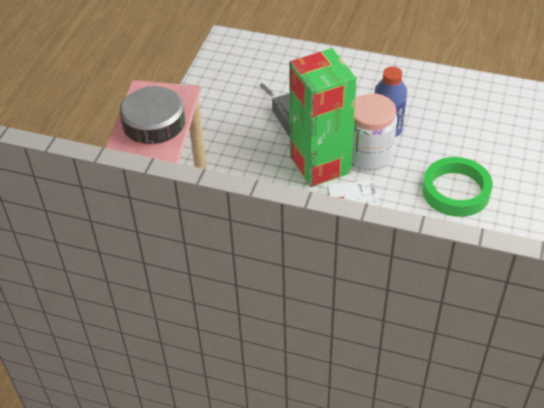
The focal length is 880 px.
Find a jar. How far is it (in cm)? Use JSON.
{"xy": [373, 132], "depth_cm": 129.3}
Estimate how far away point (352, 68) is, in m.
1.521
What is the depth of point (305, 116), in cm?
124.8
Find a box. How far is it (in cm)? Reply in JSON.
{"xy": [321, 116], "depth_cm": 123.3}
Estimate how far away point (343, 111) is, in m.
1.247
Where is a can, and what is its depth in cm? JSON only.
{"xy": [152, 115], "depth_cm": 114.1}
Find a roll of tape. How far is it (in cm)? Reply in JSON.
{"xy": [454, 204], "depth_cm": 127.5}
